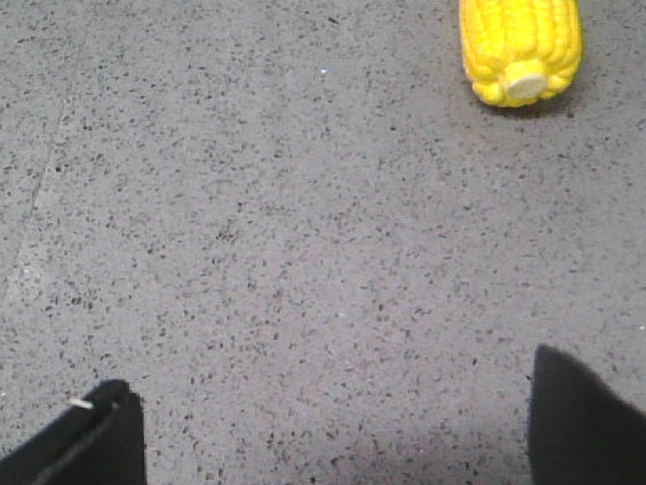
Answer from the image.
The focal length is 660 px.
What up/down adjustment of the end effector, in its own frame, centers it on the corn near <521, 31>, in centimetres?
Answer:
Up 5.6 cm
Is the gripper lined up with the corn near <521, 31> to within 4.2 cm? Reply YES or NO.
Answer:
NO
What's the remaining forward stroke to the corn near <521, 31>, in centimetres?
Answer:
About 19.1 cm
